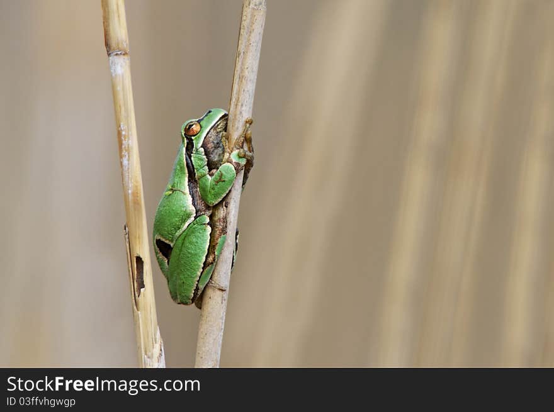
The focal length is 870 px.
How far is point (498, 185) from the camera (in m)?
0.22
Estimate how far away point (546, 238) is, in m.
0.21
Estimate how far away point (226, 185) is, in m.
0.17
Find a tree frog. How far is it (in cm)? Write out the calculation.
Location: (198, 203)
Edge pixels: (175, 301), (221, 109)
Apparent size = √((221 - 175)² + (301 - 109)²) = 197 px
Real size ≈ 4.1 cm
Distance from the camera = focal length · real size / apparent size = 870 · 4.1 / 197 = 18.1 cm
